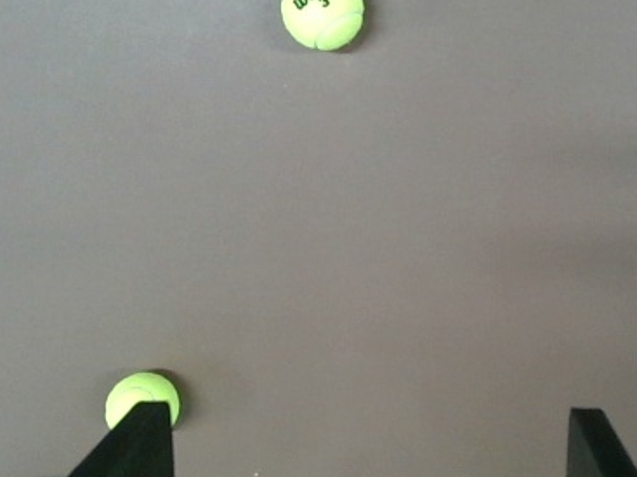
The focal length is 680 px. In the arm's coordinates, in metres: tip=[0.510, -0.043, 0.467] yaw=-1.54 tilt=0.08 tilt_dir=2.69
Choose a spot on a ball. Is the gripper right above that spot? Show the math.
Ball: pixel (321, 2)
Going straight down, the gripper lands at: (422, 176)
Error right in the picture ≈ -0.077 m
Error up in the picture ≈ 0.153 m
Picture right, in the arm's axes = (cos(yaw), sin(yaw)) = (cos(-1.54), sin(-1.54)) = (0.031, -1.000)
Picture up, in the arm's axes = (-sin(yaw), cos(yaw)) = (1.000, 0.031)
Move = error right × picture right + error up × picture up = -0.077 × (0.031, -1.000) + 0.153 × (1.000, 0.031) = (0.151, 0.082) m
Target = tip + move = (0.510, -0.043) + (0.151, 0.082) = (0.661, 0.039) m
Distance to move = √(0.151² + 0.082²) = 0.172 m
Lined up (within 0.02 m)? 0.172 ≥ 0.02, so no
